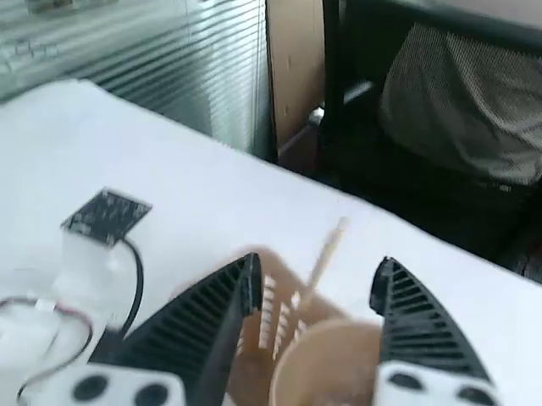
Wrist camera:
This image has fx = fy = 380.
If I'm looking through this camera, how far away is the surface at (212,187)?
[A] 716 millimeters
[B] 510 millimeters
B

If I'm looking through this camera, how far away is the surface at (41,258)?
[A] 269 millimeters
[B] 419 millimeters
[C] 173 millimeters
B

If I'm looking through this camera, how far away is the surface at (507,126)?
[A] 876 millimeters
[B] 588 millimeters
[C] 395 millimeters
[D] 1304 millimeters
B

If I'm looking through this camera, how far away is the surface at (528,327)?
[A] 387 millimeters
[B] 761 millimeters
A

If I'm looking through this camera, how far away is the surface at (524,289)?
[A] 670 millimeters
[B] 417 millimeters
B

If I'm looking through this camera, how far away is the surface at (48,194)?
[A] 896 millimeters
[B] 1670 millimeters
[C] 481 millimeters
C

